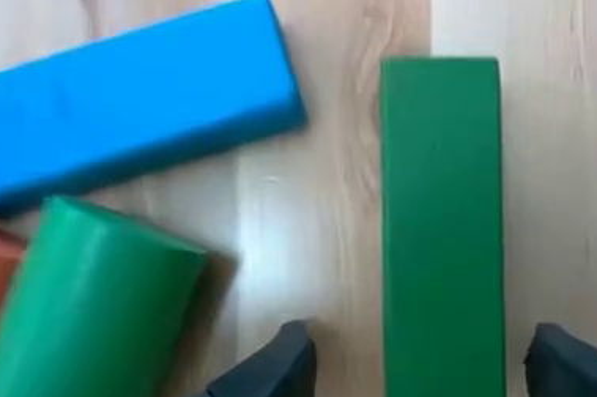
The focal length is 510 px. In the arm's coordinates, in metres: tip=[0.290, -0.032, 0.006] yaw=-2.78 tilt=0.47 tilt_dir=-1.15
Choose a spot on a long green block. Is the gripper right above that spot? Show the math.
Long green block: pixel (446, 396)
Going straight down, the gripper lands at: (419, 350)
Offset right in the picture ≈ 0.005 m
Offset up in the picture ≈ -0.008 m
Picture right, in the arm's axes = (cos(yaw), sin(yaw)) = (cos(-2.78), sin(-2.78)) = (-0.935, -0.354)
Picture up, in the arm's axes = (-sin(yaw), cos(yaw)) = (0.354, -0.935)
Move = offset right · picture right + offset up · picture up = 0.005 · (-0.935, -0.354) + (-0.008) · (0.354, -0.935) = (-0.008, 0.006) m
New position = tip + move = (0.290, -0.032) + (-0.008, 0.006) = (0.282, -0.026) m
Length of the move = √((-0.008)² + 0.006²) = 0.010 m
Lined up (within 0.02 m)? 0.010 < 0.02, so yes
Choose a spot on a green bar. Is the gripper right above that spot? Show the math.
Green bar: pixel (74, 366)
Going straight down, the gripper lands at: (419, 350)
Offset right in the picture ≈ -0.059 m
Offset up in the picture ≈ -0.001 m
Picture right, in the arm's axes = (cos(yaw), sin(yaw)) = (cos(-2.78), sin(-2.78)) = (-0.935, -0.354)
Picture up, in the arm's axes = (-sin(yaw), cos(yaw)) = (0.354, -0.935)
Move = offset right · picture right + offset up · picture up = -0.059 · (-0.935, -0.354) + (-0.001) · (0.354, -0.935) = (0.055, 0.022) m
New position = tip + move = (0.290, -0.032) + (0.055, 0.022) = (0.345, -0.010) m
Length of the move = √(0.055² + 0.022²) = 0.059 m
Lined up (within 0.02 m)? 0.059 ≥ 0.02, so no
